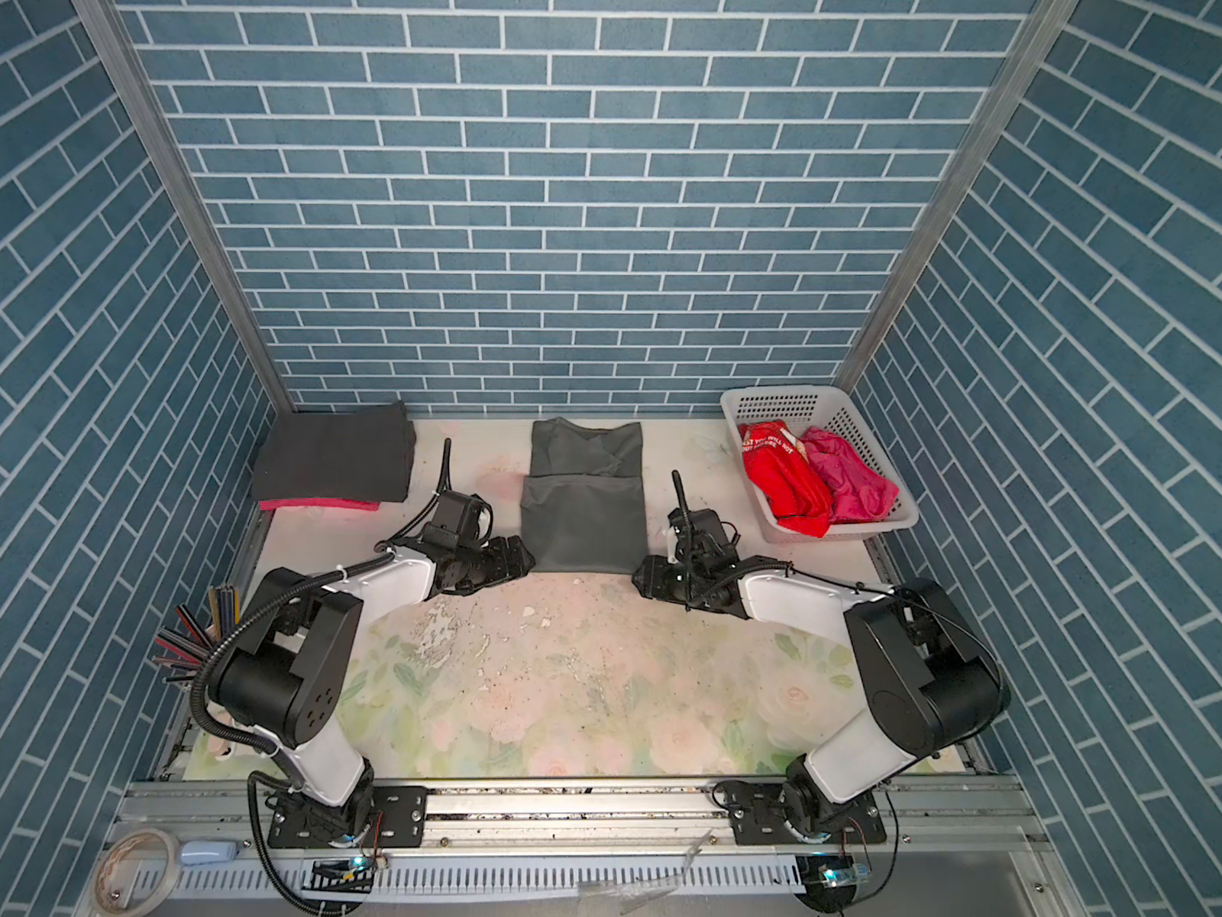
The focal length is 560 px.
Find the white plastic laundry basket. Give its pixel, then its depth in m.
(741, 407), 1.164 m
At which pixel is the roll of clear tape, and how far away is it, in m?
(171, 875), 0.698 m
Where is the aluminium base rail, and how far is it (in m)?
(464, 818), 0.765 m
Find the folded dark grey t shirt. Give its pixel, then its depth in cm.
(371, 444), 112.8 cm
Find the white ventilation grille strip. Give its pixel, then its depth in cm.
(143, 879), 71.3 cm
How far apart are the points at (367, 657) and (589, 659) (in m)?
0.354
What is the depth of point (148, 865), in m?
0.719
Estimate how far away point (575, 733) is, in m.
0.825
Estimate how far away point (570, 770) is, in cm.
79.5
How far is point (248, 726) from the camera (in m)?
0.478
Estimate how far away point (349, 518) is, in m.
1.064
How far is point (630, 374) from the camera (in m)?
1.196
